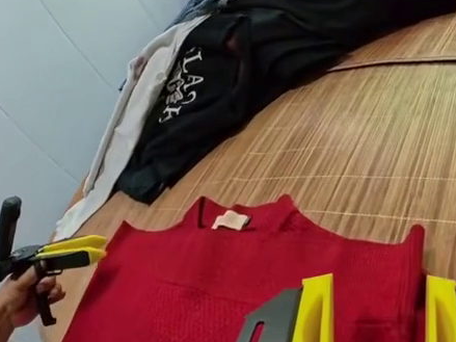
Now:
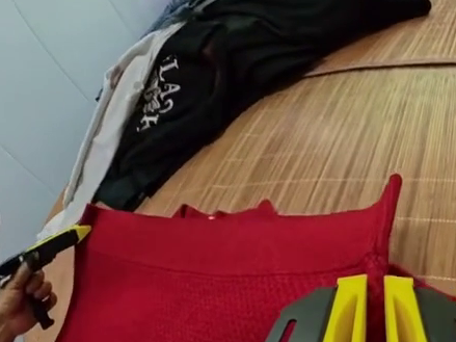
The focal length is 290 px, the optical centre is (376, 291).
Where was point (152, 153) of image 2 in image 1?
[173, 144]
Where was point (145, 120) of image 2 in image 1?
[168, 111]
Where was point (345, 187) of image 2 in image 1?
[369, 184]
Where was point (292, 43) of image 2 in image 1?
[318, 36]
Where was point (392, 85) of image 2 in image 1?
[420, 81]
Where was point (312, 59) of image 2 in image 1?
[338, 54]
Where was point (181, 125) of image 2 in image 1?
[203, 116]
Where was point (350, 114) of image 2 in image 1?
[376, 110]
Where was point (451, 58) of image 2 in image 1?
out of view
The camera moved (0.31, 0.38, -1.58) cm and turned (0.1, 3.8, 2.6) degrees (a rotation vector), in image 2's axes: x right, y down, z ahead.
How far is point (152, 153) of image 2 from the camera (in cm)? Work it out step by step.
In image 1: (173, 144)
Lens distortion: too large to triangulate
Depth by eye ~ 45.8 cm
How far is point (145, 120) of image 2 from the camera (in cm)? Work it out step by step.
In image 1: (168, 111)
Lens distortion: too large to triangulate
Depth by eye ~ 46.0 cm
